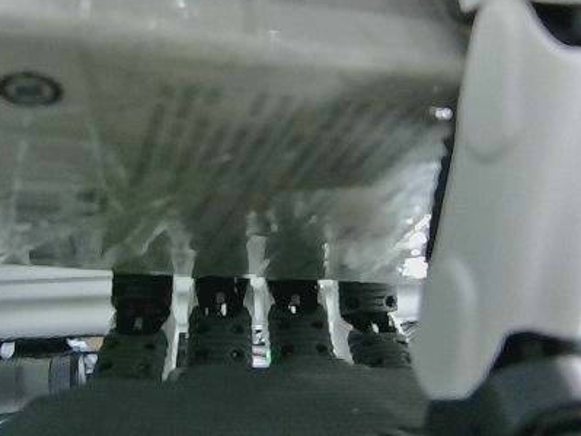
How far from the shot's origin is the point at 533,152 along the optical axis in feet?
0.23

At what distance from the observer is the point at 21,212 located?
107 millimetres

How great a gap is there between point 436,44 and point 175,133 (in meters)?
0.03

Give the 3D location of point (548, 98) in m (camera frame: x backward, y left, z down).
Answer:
(-0.070, -0.026, -0.012)

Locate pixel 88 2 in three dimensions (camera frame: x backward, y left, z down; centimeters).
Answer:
(-6.8, 2.1, -2.3)

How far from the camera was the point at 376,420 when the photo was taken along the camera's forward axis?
9.0 cm

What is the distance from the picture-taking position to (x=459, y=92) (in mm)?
84

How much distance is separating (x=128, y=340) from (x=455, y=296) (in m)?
0.10

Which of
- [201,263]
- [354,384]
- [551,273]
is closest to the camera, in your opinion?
[551,273]

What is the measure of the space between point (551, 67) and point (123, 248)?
0.09 metres

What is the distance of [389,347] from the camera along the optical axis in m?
0.16

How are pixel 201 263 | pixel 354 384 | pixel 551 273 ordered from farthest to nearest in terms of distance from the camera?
pixel 201 263
pixel 354 384
pixel 551 273

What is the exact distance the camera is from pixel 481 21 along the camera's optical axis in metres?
0.07

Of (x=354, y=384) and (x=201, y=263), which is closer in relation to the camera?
(x=354, y=384)

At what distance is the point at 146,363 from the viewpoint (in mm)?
149

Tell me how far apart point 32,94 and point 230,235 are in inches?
2.20

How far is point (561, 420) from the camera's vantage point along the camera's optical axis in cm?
7.2

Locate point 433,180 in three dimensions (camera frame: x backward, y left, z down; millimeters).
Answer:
(-103, -21, -6)

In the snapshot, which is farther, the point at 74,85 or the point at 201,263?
the point at 201,263

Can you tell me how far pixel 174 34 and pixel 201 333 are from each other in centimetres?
10.8

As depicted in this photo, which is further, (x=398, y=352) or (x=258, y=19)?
(x=398, y=352)

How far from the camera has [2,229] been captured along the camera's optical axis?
0.11m
